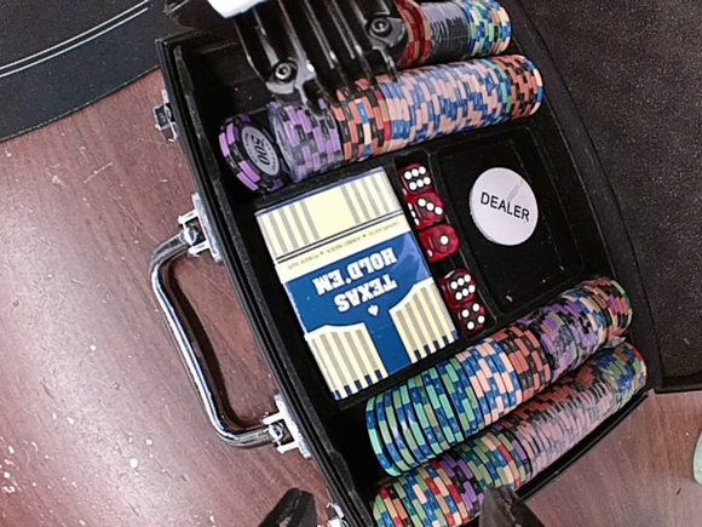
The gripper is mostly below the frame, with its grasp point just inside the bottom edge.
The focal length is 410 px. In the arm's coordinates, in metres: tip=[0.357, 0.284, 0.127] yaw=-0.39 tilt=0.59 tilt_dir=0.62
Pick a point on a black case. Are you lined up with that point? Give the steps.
Black case: pixel (585, 242)
Going straight down, the gripper lands at: (336, 431)
Error right in the image ~ 0.151 m
Error up in the image ~ 0.090 m
Image right, in the arm's axes = (cos(yaw), sin(yaw)) = (cos(-0.39), sin(-0.39)) = (0.925, -0.380)
Image up, in the arm's axes = (-sin(yaw), cos(yaw)) = (0.380, 0.925)
Move = error right * image right + error up * image up = 0.151 * (0.925, -0.380) + 0.090 * (0.380, 0.925) = (0.174, 0.026) m
New position = tip + move = (0.357, 0.284) + (0.174, 0.026) = (0.531, 0.310) m
Length of the move = sqrt(0.174**2 + 0.026**2) = 0.176 m
Lined up (within 0.02 m)? 0.176 >= 0.02, so no
